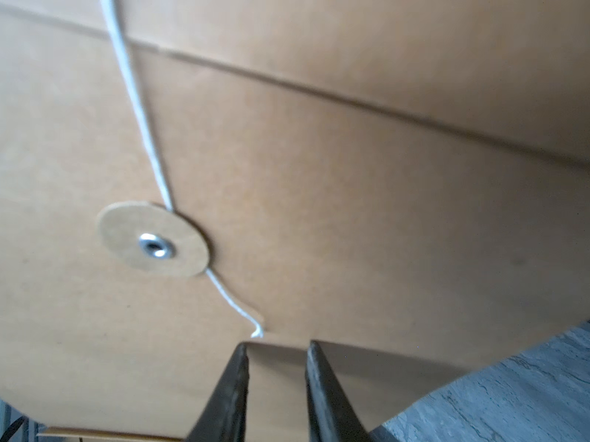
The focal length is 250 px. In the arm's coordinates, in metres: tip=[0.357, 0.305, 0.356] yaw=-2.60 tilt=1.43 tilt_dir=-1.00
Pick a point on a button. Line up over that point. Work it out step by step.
Button: pixel (154, 245)
Spot straight below the gripper: (280, 357)
Offset right in the image ≈ -0.023 m
Offset up in the image ≈ 0.001 m
Image right, in the arm's axes = (cos(yaw), sin(yaw)) = (cos(-2.60), sin(-2.60)) = (-0.857, -0.516)
Image up, in the arm's axes = (-sin(yaw), cos(yaw)) = (0.516, -0.857)
Move = offset right · image right + offset up · image up = -0.023 · (-0.857, -0.516) + 0.001 · (0.516, -0.857) = (0.020, 0.011) m
Target = tip + move = (0.357, 0.305) + (0.020, 0.011) = (0.377, 0.316) m
Distance to move = √(0.020² + 0.011²) = 0.023 m
Lined up before the move (within 0.02 m)? 0.023 ≥ 0.02, so no
